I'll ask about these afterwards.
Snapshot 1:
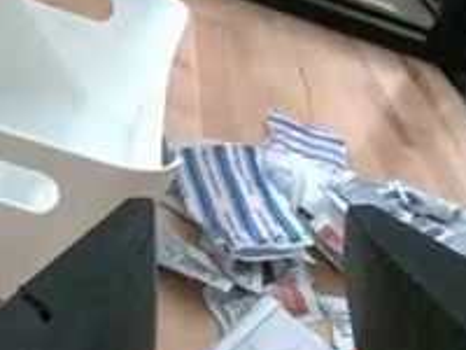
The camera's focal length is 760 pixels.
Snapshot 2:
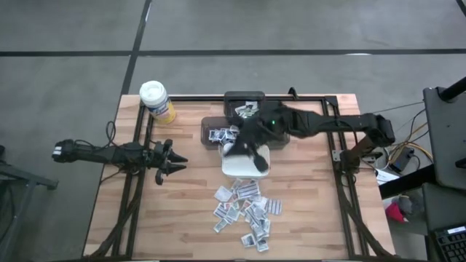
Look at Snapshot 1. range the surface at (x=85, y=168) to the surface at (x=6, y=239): 2 inches
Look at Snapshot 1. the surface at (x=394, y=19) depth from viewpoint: 33 inches
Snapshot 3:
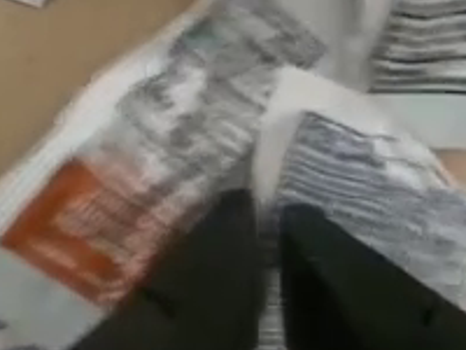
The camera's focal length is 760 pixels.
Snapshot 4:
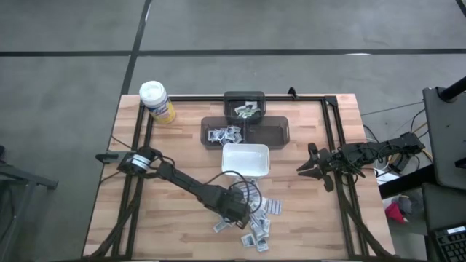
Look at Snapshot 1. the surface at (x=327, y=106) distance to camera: 25 inches
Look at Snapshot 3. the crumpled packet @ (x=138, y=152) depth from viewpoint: 4 inches
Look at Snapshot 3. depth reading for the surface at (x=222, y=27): 4 inches
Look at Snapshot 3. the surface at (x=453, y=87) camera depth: 4 inches
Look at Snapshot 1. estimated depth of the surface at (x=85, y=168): 10 inches
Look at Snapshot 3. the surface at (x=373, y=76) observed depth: 4 inches
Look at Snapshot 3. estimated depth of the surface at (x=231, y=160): 4 inches
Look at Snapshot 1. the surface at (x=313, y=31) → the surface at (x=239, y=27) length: 4 inches
